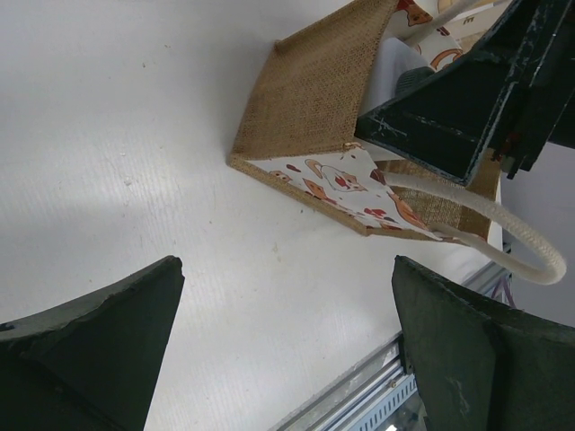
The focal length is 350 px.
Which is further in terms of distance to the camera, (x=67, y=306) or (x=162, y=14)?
(x=162, y=14)

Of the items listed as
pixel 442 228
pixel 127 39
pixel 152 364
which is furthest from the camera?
pixel 442 228

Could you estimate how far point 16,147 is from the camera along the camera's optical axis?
0.241 meters

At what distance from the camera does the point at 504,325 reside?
0.073m

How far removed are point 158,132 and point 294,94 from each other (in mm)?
119

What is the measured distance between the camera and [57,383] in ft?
0.237

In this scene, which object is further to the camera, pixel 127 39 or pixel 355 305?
pixel 355 305

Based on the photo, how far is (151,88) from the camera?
0.955 feet

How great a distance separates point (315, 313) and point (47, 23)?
370mm

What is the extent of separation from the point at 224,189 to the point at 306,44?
151 millimetres

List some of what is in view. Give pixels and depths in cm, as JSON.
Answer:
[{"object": "bag", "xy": [310, 100], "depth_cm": 27.0}]

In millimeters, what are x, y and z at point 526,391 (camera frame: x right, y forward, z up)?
(42, 61, -30)

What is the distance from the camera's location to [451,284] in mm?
106

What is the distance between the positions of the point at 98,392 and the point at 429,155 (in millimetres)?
188

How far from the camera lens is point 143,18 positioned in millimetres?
283

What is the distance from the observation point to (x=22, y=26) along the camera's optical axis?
0.238 m

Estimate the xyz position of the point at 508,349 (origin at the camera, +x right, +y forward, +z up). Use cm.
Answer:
(4.2, 6.6, -2.5)

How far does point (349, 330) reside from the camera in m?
0.464
